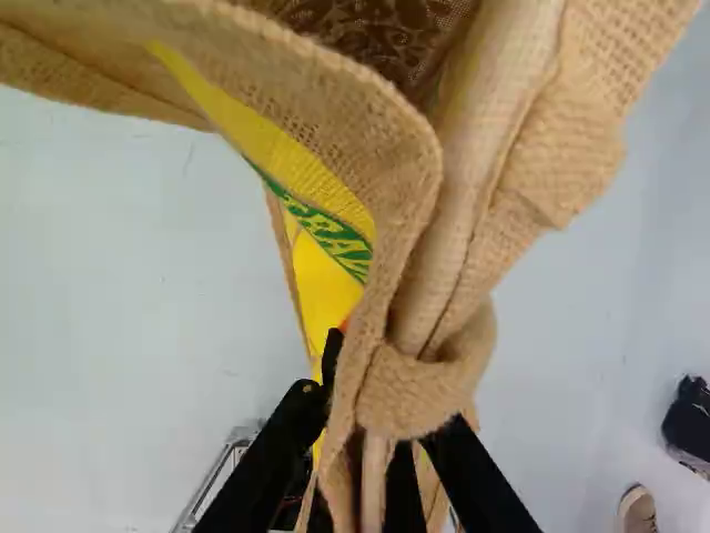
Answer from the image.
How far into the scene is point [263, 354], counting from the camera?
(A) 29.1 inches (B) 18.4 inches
A
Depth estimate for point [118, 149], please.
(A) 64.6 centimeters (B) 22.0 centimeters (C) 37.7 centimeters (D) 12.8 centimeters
A
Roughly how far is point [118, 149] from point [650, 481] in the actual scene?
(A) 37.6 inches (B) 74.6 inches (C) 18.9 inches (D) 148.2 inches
B
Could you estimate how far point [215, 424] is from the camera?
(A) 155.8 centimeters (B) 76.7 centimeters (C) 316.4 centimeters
B
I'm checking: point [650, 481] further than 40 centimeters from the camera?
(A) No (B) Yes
B
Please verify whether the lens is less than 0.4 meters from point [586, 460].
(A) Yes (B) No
B
